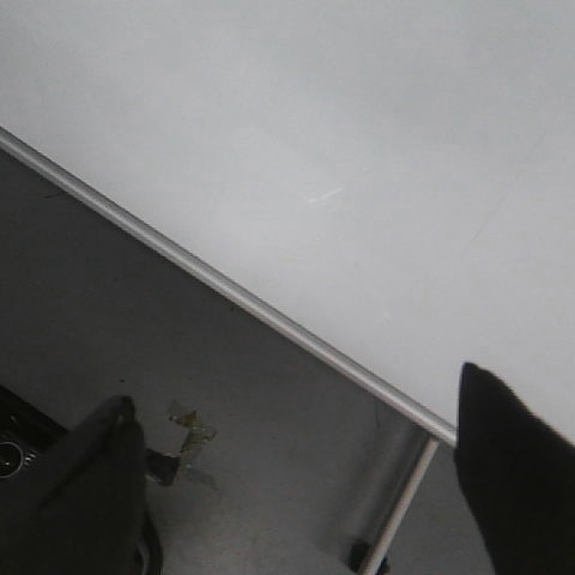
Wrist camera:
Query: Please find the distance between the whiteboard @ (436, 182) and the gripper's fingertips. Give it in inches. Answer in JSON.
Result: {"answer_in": 10.3}
